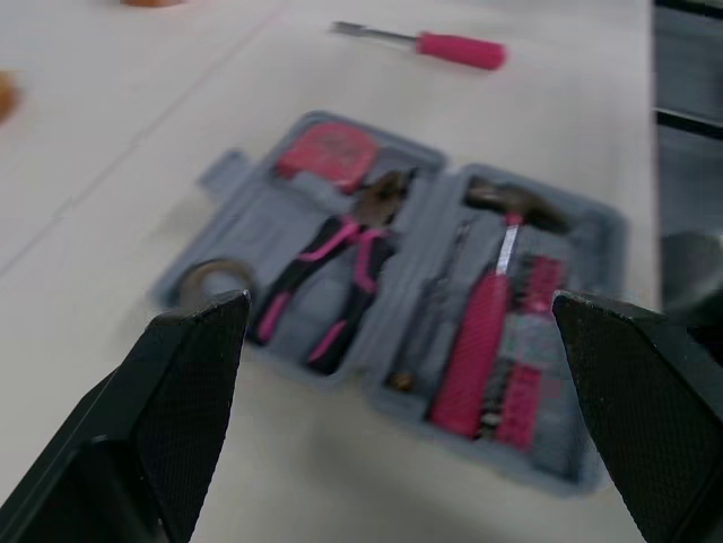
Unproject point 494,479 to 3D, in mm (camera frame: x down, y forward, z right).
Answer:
(101, 211, 59)

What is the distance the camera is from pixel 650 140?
0.39 meters

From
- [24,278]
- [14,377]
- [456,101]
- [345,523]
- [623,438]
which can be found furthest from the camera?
[456,101]

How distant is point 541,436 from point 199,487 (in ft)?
0.64

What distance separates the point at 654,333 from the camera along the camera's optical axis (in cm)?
7.2

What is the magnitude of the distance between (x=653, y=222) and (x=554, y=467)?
21.0 cm

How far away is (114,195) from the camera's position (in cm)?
30.2

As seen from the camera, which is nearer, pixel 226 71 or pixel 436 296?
pixel 436 296

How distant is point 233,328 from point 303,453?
142mm

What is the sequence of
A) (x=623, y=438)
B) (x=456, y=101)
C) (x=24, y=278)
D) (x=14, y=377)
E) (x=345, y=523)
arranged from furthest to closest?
1. (x=456, y=101)
2. (x=24, y=278)
3. (x=14, y=377)
4. (x=345, y=523)
5. (x=623, y=438)

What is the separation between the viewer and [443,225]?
0.948ft

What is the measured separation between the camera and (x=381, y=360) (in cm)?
23.0

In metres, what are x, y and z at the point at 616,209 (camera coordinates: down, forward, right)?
(-0.040, 0.307, 0.170)

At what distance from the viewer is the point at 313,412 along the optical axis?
22.3 cm

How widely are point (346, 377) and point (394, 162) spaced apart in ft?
0.57

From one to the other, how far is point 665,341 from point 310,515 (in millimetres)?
175

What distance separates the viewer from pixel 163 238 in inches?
11.09

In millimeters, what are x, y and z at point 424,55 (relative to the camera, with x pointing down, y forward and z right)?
(-209, 435, 53)

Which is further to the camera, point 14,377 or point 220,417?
point 14,377

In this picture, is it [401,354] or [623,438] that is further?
[401,354]

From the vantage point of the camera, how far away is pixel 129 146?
33.3cm

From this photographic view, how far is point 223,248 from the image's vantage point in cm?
27.3

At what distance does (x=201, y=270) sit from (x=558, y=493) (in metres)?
0.22
